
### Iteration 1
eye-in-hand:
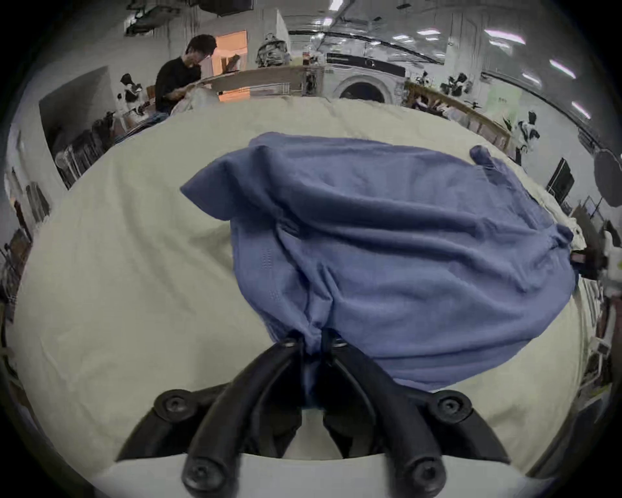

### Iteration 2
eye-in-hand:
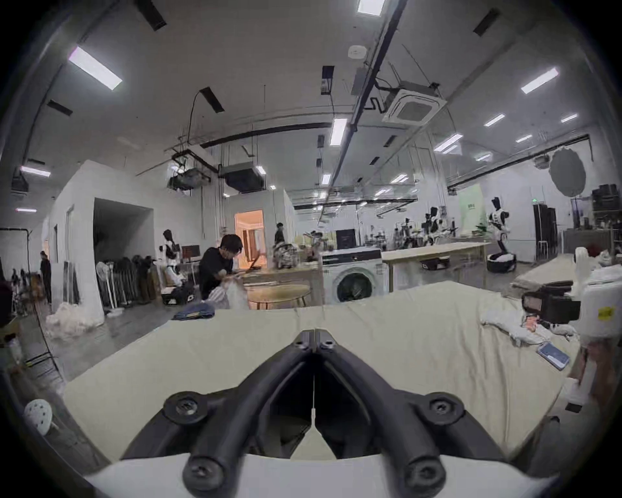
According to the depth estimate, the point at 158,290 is 360.1 centimetres from the camera.
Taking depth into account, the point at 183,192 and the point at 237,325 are 654.7 centimetres apart.
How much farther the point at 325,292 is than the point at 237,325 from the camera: 81.9 centimetres.
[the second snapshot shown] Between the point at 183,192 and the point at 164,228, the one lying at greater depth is the point at 183,192.
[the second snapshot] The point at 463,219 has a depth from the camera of 423.0 centimetres.
